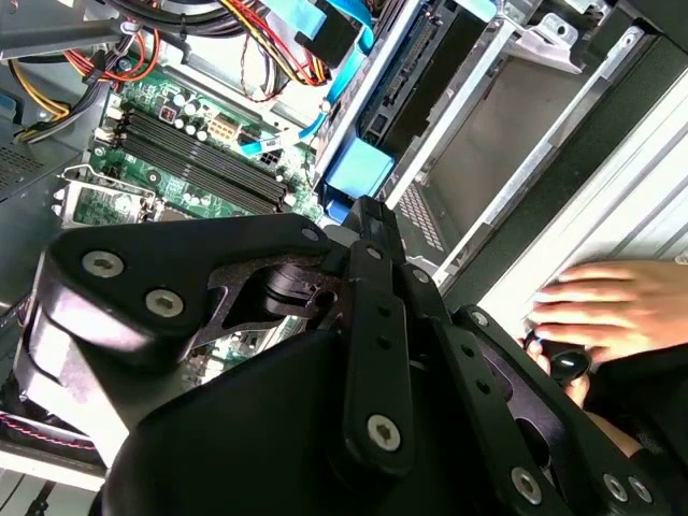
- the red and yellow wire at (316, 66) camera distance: 0.26 meters
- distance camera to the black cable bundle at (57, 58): 0.31 meters
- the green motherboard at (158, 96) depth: 0.31 meters
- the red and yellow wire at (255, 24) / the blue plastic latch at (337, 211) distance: 0.12 meters
